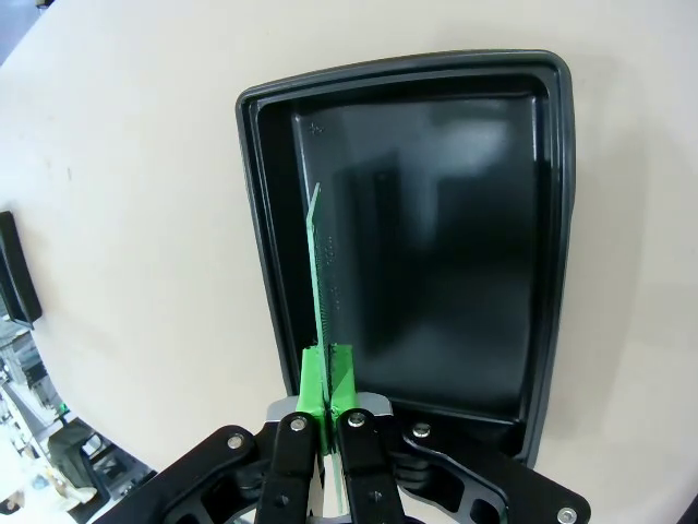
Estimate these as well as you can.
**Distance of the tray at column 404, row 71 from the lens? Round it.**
5 inches

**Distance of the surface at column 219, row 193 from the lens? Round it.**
9 inches

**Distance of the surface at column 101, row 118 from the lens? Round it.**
10 inches

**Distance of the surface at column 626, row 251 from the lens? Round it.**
6 inches

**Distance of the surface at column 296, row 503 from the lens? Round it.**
3 inches

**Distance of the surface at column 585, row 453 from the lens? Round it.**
7 inches

